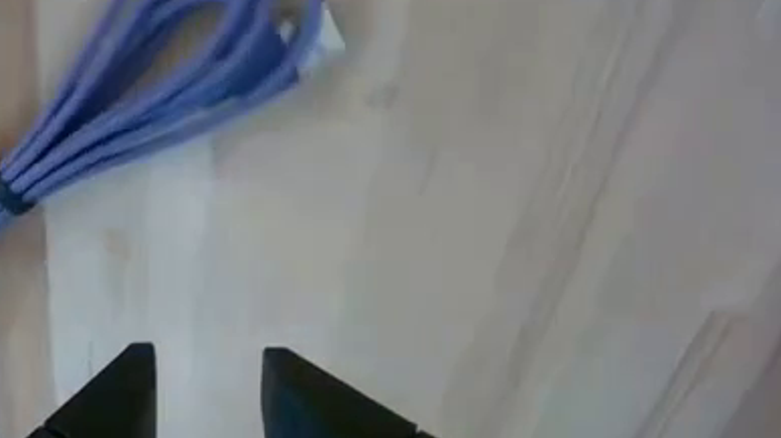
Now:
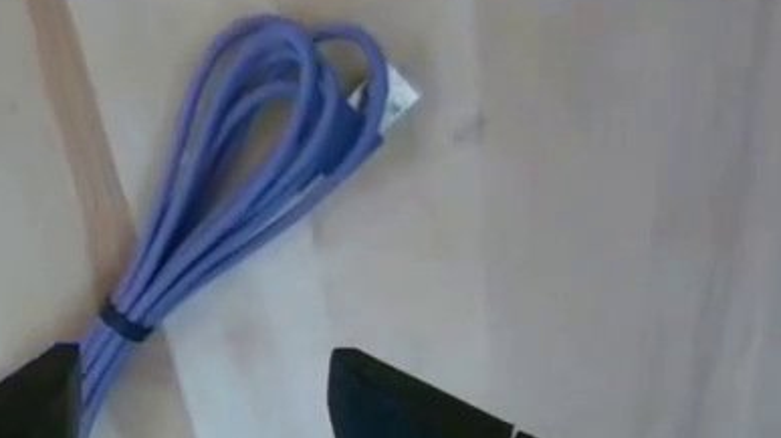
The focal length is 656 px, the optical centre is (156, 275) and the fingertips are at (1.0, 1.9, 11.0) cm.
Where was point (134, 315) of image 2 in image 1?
[16, 186]
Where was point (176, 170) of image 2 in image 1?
[93, 50]
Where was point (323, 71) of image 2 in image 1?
out of view
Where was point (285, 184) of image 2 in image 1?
[196, 94]
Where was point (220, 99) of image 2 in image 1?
out of view
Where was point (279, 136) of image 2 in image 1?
[202, 43]
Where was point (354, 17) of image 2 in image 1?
out of view
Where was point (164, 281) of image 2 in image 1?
[55, 159]
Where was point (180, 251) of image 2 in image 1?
[79, 132]
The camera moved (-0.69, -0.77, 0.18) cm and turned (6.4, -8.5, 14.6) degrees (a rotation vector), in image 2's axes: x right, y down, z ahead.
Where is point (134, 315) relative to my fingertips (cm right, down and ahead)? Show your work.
In image 1: (16, 186)
Lens distortion: small
With the camera's turn undone = (16, 186) rotated by (-6.4, 8.5, -14.6) degrees = (107, 285)
Disparity in y = 285 - 315 = -30 px
Pixels from centre = 285 - 275 = 10 px
Depth = (focal length * move down - pixels from centre * move ahead) / disparity = (656 * (-0.77) - 10 * 0.18) / (-30) = (-505.12 - 1.8) / (-30) = -506.92 / (-30) = 16.9 cm
Right of the camera = (x - centre x) * depth / focal length = (134 - 156) * 16.9 / 656 = -0.6 cm
Down from the camera = (y - centre y) * depth / focal length = (315 - 275) * 16.9 / 656 = 1.0 cm
Offset = (right, down, depth) - fingertips = (-0.6, 1.0, 16.9) - (1.0, 1.9, 11.0) = (-1.6, -0.9, 5.9) cm
If I closed now, would that point be between the fingertips? no
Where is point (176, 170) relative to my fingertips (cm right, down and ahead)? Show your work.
In image 1: (93, 50)
Lens distortion: small
With the camera's turn undone = (93, 50) rotated by (-6.4, 8.5, -14.6) degrees = (147, 140)
Disparity in y = 140 - 170 = -30 px
Pixels from centre = 140 - 275 = -135 px
Depth = (focal length * move down - pixels from centre * move ahead) / disparity = (656 * (-0.77) - (-135) * 0.18) / (-30) = (-505.12 - (-24.3)) / (-30) = -480.82 / (-30) = 16.0 cm
Right of the camera = (x - centre x) * depth / focal length = (176 - 156) * 16.0 / 656 = 0.5 cm
Down from the camera = (y - centre y) * depth / focal length = (170 - 275) * 16.0 / 656 = -2.6 cm
Offset = (right, down, depth) - fingertips = (0.5, -2.6, 16.0) - (1.0, 1.9, 11.0) = (-0.5, -4.5, 5.0) cm
If I closed now, would that point be between the fingertips? no
